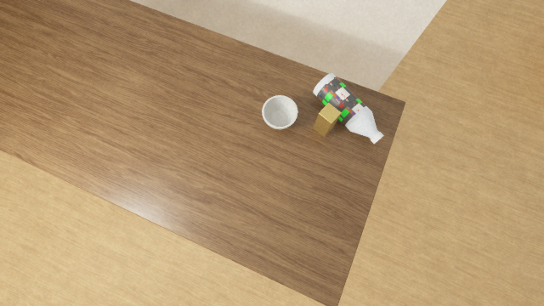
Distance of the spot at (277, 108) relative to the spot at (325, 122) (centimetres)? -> 14.4
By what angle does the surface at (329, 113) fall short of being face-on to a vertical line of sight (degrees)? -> 1
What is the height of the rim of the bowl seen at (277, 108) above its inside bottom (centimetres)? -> 4.3
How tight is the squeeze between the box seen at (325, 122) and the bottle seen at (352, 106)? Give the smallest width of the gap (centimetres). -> 1.5
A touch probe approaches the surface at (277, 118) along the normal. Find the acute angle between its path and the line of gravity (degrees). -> 0
